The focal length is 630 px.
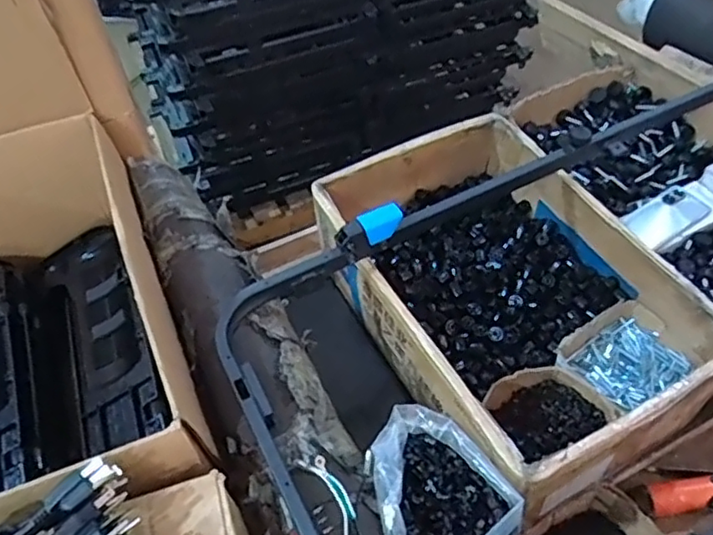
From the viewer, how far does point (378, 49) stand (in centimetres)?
175.5

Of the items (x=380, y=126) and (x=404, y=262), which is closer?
(x=404, y=262)

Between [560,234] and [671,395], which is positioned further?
[560,234]

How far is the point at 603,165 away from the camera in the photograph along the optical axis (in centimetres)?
109.9

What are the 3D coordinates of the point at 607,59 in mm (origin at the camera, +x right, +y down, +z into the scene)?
(488, -405, 1212)

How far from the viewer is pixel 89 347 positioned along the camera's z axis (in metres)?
0.913

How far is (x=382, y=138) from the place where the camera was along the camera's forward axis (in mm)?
2096

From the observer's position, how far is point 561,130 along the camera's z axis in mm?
1152

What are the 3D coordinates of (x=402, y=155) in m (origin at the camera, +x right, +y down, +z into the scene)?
(0.072, -0.173, 0.980)

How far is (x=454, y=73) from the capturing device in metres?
2.361

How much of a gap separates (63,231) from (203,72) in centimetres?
69.1

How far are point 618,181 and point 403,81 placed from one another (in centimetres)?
160.2

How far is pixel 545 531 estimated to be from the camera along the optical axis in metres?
0.763

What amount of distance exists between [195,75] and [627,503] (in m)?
1.302

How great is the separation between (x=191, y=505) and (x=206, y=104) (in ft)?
3.983

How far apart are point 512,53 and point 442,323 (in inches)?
57.00

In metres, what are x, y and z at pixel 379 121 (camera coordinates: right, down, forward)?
(0.076, -0.467, 2.032)

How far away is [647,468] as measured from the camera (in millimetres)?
845

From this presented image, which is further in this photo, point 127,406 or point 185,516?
point 127,406

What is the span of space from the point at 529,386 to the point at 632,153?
0.561m

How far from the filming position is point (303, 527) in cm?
58.6

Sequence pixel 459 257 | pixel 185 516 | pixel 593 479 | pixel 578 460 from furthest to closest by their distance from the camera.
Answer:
1. pixel 459 257
2. pixel 593 479
3. pixel 578 460
4. pixel 185 516

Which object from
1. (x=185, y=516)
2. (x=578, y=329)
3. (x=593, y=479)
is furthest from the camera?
(x=578, y=329)
